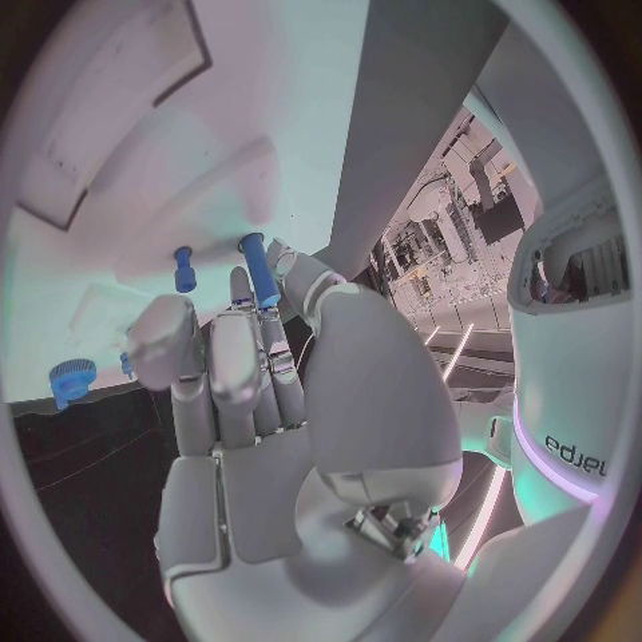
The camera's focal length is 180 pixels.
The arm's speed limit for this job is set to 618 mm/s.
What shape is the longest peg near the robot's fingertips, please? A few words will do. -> A long, thin cylinder
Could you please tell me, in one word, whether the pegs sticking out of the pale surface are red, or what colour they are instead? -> Blue
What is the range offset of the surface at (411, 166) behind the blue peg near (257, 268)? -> 0.043 m
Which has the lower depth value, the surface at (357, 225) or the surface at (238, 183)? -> the surface at (238, 183)
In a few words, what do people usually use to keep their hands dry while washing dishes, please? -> Rubber gloves
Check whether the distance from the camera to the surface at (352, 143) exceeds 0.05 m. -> yes
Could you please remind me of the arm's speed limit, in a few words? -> 618 mm/s
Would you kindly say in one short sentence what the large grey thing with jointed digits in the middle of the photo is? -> It is a robot hand.
